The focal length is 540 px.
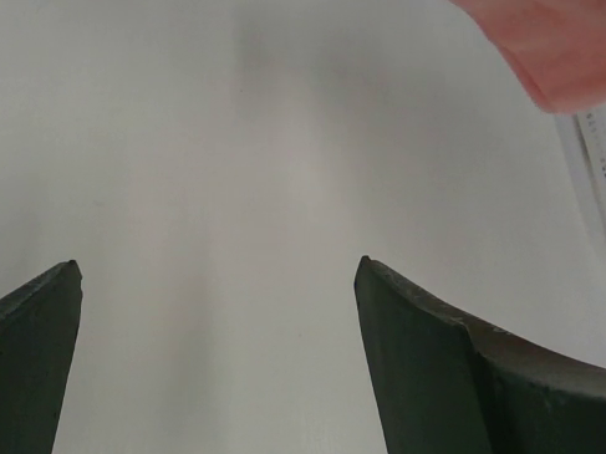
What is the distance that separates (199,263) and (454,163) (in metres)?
0.304

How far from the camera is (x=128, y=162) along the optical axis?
321mm

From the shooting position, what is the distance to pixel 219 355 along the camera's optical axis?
0.319m

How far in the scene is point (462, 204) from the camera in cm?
52.2

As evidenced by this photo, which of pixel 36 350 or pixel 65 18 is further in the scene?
pixel 65 18

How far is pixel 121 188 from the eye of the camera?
0.312m

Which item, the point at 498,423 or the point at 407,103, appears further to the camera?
the point at 407,103

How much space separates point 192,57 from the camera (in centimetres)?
38.0

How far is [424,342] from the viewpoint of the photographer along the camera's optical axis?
0.105 metres

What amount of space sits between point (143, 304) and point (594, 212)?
0.574 m

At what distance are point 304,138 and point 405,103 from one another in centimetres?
14.4

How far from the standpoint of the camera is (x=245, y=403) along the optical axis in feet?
1.046

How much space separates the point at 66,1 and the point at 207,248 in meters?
0.186

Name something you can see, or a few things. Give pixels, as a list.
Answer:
- pink shirt [586, 20]

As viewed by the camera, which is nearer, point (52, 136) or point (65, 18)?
point (52, 136)

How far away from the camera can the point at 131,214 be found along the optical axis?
0.311m

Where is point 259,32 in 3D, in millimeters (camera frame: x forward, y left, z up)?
(431, 36, 158)

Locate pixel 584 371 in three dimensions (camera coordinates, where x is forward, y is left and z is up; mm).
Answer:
(86, -41, -21)
